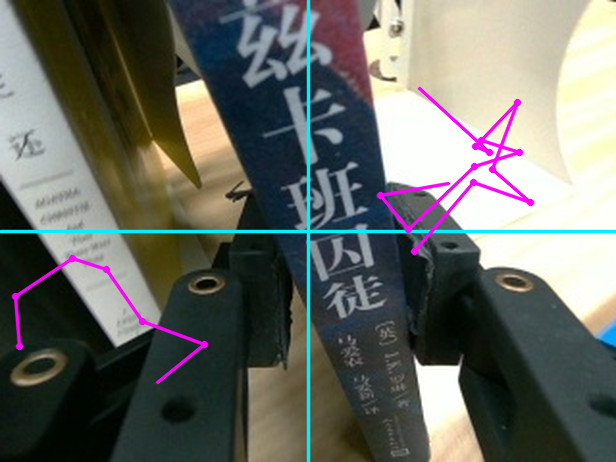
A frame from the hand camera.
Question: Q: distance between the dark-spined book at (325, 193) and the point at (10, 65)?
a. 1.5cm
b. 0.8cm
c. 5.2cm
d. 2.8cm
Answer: c

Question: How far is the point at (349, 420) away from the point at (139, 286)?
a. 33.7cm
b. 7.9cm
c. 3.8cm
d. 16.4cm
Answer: b

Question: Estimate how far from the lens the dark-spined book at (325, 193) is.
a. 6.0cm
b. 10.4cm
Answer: a

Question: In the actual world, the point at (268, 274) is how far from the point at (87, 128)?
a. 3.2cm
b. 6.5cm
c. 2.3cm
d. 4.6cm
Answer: d

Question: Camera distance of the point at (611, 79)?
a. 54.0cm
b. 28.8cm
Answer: b

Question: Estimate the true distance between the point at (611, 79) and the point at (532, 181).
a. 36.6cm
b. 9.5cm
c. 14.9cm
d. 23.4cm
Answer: c

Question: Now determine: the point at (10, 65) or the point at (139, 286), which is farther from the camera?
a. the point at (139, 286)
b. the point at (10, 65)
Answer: a

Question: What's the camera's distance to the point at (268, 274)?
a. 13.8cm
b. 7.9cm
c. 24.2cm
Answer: b

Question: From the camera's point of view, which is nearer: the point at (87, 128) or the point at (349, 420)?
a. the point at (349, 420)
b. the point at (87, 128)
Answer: b

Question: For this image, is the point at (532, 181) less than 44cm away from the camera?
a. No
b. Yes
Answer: b

